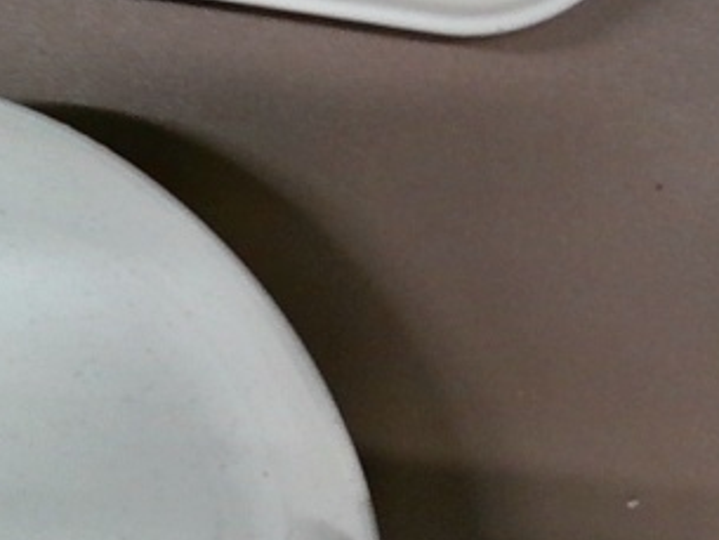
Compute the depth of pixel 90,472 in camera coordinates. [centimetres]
Depth: 20.4 cm.
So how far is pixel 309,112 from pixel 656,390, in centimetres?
Just about 8.7 cm.
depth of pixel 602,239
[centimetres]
Around 17.1 cm.
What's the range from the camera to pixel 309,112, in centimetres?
Looks like 18.1 cm.
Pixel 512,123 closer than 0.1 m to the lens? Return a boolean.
false
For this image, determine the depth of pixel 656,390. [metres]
About 0.174 m from the camera.
